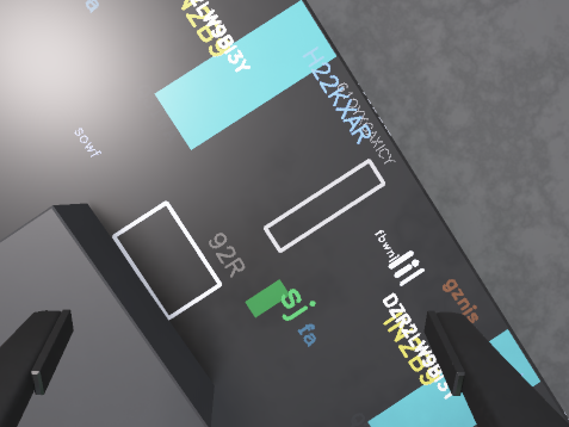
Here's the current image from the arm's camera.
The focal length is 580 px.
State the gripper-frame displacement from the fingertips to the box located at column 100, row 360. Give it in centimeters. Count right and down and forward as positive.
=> -5.6, +6.5, +6.7
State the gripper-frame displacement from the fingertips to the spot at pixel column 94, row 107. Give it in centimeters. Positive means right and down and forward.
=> -7.1, -0.7, +15.5
